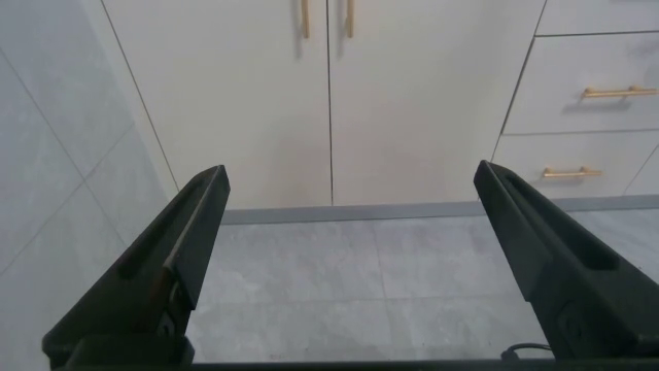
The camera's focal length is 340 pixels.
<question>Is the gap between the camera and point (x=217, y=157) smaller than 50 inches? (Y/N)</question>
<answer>Y.</answer>
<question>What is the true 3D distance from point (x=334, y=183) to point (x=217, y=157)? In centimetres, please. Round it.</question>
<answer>I get 29 centimetres.</answer>
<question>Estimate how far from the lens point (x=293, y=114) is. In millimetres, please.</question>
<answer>Roughly 733 millimetres from the viewpoint.</answer>
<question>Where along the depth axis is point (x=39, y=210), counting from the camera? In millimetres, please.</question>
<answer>About 468 millimetres.</answer>
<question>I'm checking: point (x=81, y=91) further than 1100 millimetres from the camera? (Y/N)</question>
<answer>N.</answer>
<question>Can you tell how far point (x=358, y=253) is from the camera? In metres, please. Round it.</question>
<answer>It's 0.94 metres away.</answer>
